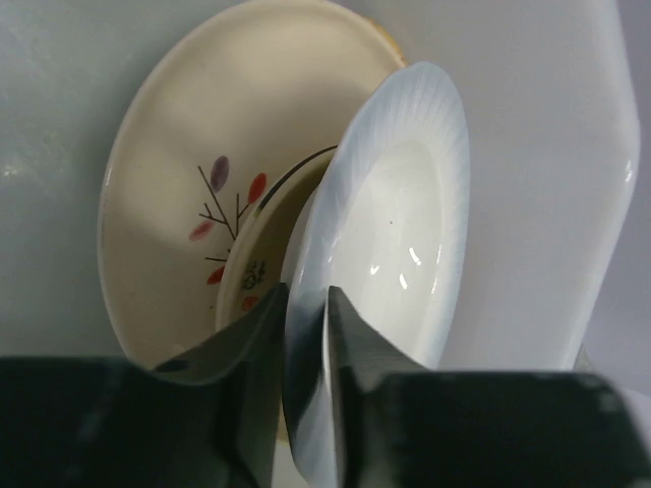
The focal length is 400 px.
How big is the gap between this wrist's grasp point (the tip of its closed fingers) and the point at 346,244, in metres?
0.045

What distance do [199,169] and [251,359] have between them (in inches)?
4.07

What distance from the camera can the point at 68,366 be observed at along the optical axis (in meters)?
0.034

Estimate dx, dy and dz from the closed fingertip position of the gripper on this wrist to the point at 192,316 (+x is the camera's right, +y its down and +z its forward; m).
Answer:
(-0.050, 0.012, 0.018)

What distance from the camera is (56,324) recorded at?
6.67 inches

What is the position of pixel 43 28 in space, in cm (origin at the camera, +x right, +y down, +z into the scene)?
(-10.6, -8.2, 14.8)

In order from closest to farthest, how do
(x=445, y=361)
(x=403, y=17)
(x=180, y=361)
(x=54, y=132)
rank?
(x=180, y=361)
(x=54, y=132)
(x=403, y=17)
(x=445, y=361)

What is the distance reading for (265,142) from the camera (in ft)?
0.585

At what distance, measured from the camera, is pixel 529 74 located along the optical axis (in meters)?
0.225

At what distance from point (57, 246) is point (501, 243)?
270 millimetres

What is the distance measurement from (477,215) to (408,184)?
13.8 cm

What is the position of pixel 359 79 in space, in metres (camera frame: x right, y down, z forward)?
(0.019, -0.087, 0.207)

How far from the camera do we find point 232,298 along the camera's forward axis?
16.4 centimetres

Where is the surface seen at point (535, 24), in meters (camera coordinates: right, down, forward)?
(0.105, -0.110, 0.195)

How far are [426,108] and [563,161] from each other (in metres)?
0.160

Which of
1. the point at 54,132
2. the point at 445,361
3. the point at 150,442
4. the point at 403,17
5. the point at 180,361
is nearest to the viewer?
the point at 150,442

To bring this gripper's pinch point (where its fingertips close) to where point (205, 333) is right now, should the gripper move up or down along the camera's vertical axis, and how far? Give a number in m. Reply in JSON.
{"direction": "down", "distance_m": 0.020}

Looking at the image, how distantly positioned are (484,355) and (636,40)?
0.219m

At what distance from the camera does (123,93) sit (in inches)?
6.66

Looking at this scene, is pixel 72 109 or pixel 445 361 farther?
pixel 445 361

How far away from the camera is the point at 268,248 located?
0.172 metres

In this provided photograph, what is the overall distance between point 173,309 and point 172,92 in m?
0.084

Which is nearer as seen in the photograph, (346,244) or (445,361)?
(346,244)

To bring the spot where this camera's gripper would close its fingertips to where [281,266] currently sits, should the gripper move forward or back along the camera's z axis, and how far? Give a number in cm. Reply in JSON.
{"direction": "forward", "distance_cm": 3.3}

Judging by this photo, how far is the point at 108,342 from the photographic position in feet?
0.602

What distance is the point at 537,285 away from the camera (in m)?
0.262

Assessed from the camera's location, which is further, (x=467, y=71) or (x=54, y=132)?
(x=467, y=71)
